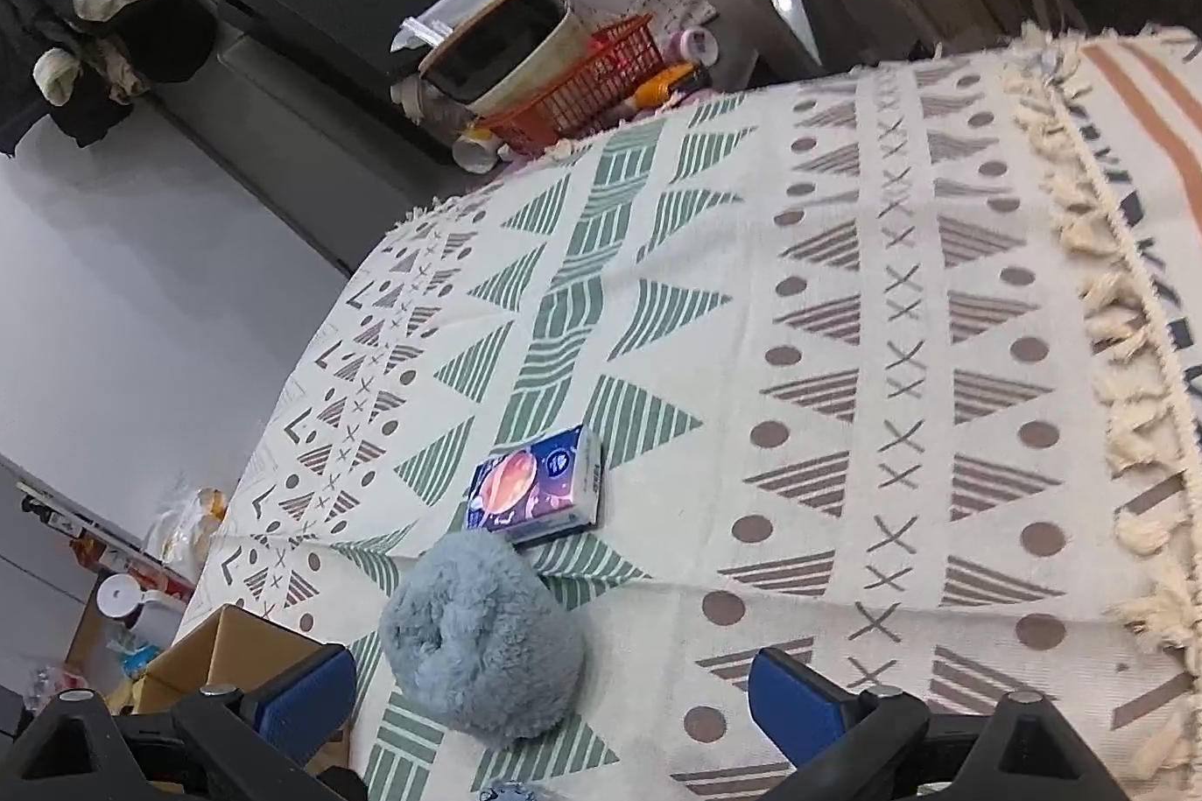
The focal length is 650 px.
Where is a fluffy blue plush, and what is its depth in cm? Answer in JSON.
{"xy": [480, 646], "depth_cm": 23.7}
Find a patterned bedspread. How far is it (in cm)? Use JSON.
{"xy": [811, 311], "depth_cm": 29.1}
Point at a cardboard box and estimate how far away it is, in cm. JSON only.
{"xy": [242, 650], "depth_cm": 31.8}
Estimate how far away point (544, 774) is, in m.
0.258
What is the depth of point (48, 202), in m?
1.029
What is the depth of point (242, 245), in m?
1.436
